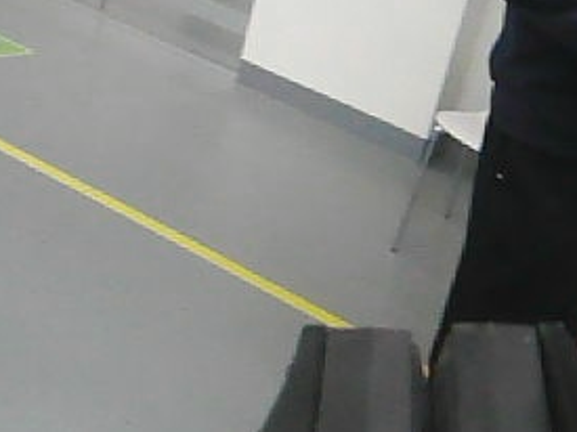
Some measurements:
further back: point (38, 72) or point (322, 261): point (38, 72)
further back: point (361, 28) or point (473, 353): point (361, 28)
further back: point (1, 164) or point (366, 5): point (366, 5)
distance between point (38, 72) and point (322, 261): 5.1 feet
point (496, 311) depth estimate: 5.4 feet
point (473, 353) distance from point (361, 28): 13.5 feet
